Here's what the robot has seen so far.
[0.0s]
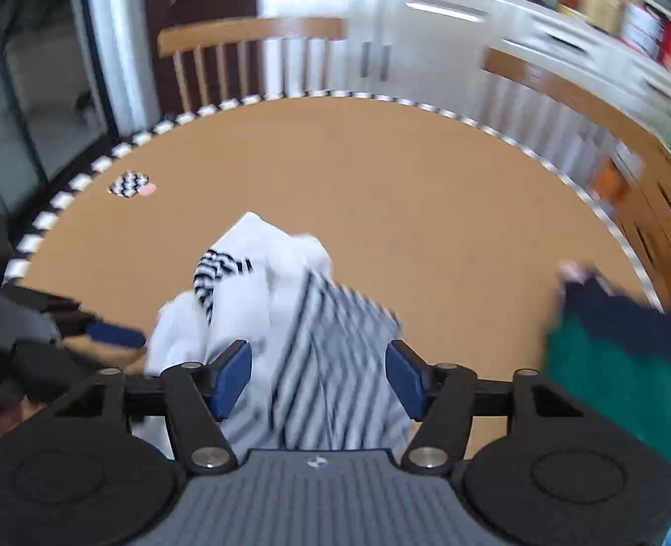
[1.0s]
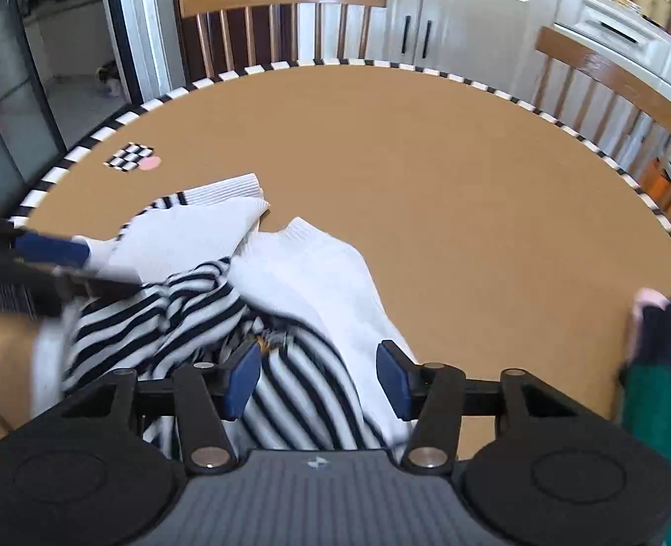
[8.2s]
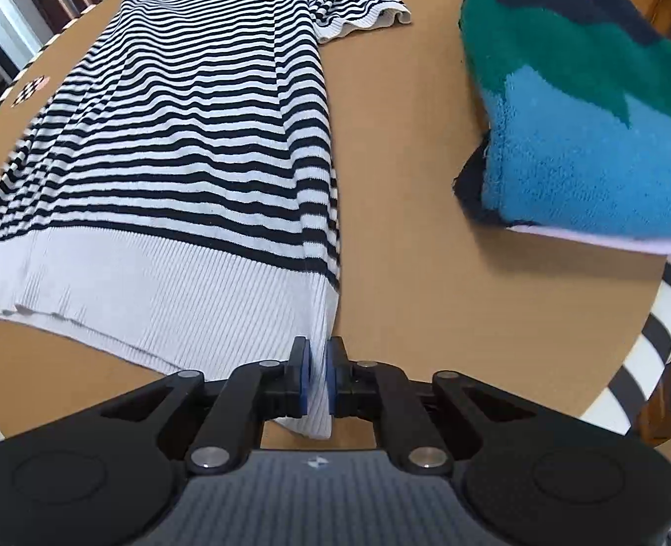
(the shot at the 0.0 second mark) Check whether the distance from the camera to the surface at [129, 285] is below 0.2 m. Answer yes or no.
no
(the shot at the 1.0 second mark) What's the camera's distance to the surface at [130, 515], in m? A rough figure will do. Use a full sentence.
In camera coordinates, the surface at [130, 515] has a depth of 0.04 m.
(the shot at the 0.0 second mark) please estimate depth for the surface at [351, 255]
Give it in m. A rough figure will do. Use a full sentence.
The surface at [351, 255] has a depth from the camera of 0.44 m.
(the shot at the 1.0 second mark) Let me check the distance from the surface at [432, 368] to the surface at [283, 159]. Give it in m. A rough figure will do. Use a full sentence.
Measured in 3D, the distance from the surface at [432, 368] to the surface at [283, 159] is 0.36 m.
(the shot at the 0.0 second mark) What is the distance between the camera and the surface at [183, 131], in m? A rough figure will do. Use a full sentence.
The distance from the camera to the surface at [183, 131] comes out to 0.59 m.
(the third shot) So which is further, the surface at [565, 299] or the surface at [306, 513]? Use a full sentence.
Looking at the surface at [565, 299] and the surface at [306, 513], the one further back is the surface at [565, 299].
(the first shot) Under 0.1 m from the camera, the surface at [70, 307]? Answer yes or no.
no
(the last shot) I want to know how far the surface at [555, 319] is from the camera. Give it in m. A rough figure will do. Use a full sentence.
The distance between the lens and the surface at [555, 319] is 0.18 m.
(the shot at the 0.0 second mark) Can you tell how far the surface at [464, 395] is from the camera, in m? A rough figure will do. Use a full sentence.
The distance between the lens and the surface at [464, 395] is 0.08 m.
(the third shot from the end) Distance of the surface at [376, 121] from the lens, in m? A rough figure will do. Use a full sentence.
Along the camera's viewing axis, the surface at [376, 121] is 0.64 m out.
